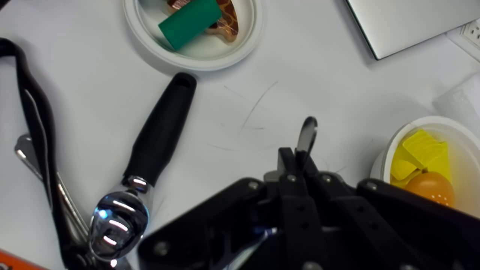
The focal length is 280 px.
- max dimension of the black tool handle at (157, 139): 11.2 centimetres
- required jaw opening for the black tool handle at (157, 139): 3.4 centimetres
- lens-to-white plate at (209, 54) distance: 30.5 centimetres
